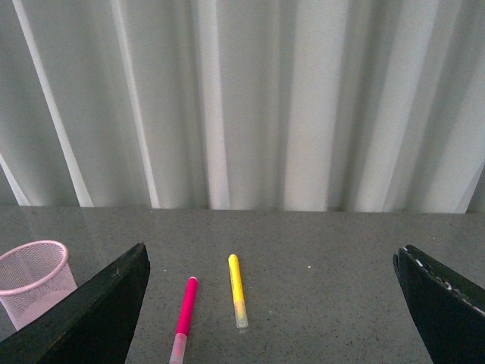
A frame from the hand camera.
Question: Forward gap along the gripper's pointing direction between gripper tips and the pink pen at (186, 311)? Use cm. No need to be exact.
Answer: 20 centimeters

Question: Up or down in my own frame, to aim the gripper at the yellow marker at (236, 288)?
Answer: down

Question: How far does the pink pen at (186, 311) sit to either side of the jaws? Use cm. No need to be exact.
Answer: left by 9 centimeters

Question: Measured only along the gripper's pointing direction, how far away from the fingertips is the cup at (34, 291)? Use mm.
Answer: 161 millimeters

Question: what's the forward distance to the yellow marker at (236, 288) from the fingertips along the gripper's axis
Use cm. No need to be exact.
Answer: 23 centimeters

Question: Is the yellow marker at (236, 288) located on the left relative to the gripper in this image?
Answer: yes

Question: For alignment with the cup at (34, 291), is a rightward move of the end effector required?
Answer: no

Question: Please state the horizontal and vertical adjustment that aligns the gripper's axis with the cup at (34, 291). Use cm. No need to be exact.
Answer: left by 25 centimeters, then down by 21 centimeters

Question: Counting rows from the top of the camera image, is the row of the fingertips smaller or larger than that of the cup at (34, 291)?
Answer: smaller

